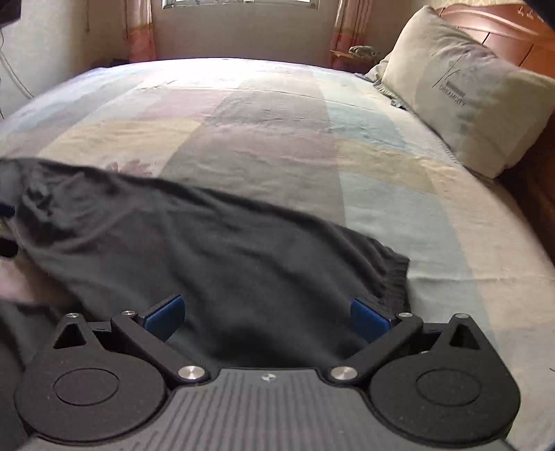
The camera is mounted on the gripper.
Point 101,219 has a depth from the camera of 25 centimeters.
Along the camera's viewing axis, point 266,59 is 189 centimeters out.
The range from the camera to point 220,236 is 24 centimeters.
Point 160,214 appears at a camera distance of 26 centimeters.
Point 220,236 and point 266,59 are 228 centimeters apart.
